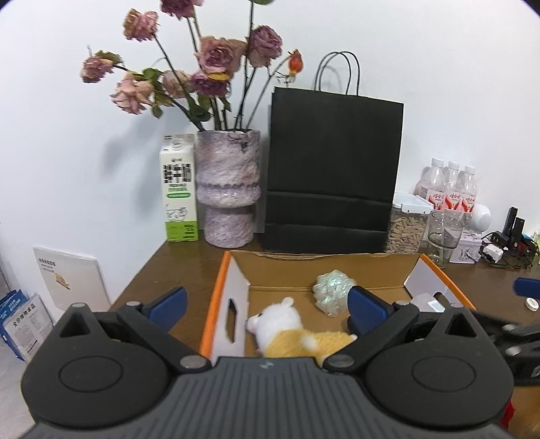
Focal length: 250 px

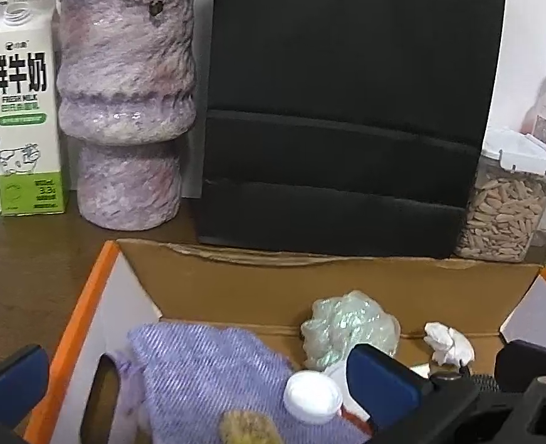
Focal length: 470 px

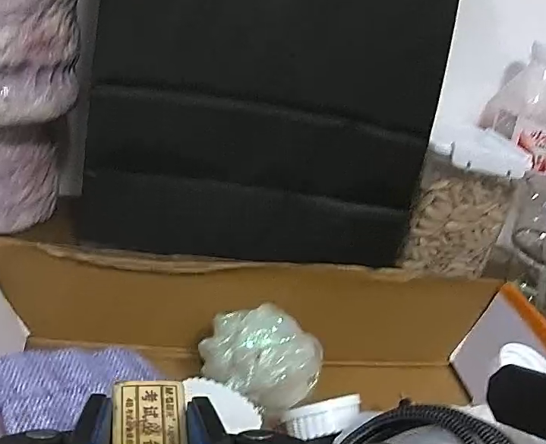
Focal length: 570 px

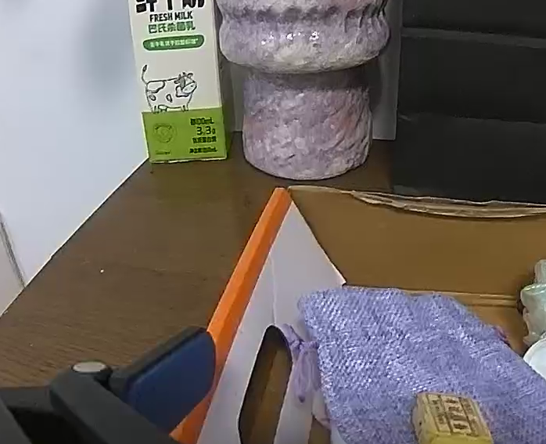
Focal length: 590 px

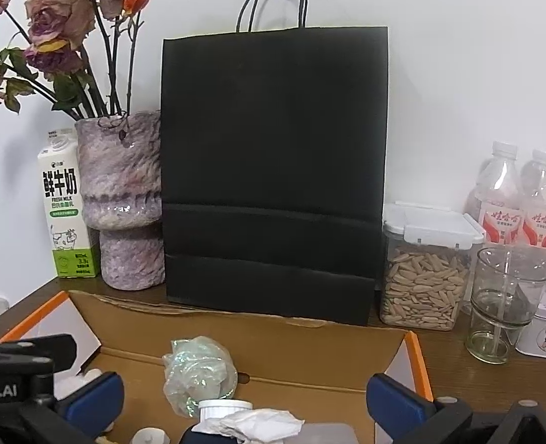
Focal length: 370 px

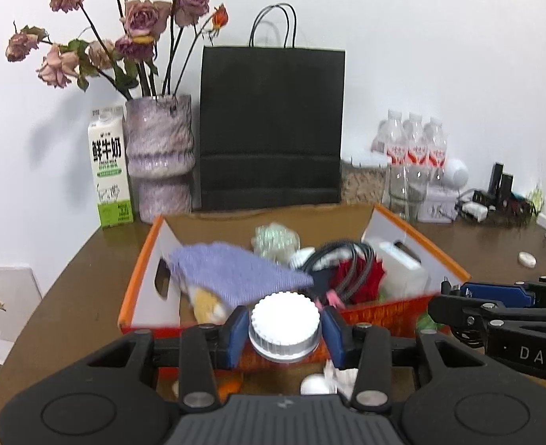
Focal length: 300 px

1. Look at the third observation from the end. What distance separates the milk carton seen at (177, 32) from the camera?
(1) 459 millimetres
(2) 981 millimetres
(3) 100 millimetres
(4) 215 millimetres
(1)
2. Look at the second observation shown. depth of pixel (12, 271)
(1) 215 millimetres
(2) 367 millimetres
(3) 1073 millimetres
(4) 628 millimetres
(2)
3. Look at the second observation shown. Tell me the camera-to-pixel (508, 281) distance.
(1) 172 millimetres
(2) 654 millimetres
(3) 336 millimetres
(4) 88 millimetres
(3)
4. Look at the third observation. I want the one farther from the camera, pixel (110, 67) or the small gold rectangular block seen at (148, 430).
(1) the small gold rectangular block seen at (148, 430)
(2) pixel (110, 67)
(2)
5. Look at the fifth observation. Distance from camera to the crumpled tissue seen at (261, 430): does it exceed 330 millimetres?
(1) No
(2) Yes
(1)
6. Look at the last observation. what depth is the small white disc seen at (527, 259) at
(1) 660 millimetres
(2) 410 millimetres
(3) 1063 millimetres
(2)
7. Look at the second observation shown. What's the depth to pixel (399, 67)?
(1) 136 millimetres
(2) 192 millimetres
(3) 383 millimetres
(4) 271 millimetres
(3)
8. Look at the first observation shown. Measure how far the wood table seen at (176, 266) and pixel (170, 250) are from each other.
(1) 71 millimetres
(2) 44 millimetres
(1)
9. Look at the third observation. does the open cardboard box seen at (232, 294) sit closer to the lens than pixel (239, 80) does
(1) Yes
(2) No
(1)
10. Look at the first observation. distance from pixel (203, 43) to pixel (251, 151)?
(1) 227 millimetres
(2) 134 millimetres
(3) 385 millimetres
(1)
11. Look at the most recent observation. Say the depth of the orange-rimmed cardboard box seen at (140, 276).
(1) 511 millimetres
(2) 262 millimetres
(2)
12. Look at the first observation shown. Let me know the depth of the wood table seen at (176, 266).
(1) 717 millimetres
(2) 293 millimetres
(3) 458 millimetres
(3)
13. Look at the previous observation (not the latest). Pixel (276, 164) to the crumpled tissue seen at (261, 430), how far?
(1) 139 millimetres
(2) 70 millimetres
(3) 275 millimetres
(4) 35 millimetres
(3)
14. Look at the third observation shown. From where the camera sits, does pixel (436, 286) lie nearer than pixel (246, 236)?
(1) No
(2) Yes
(2)
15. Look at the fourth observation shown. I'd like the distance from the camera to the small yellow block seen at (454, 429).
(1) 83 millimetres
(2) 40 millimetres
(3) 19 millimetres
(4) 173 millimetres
(4)
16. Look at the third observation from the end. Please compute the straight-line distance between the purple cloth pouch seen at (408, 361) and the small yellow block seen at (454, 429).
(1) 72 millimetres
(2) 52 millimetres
(2)
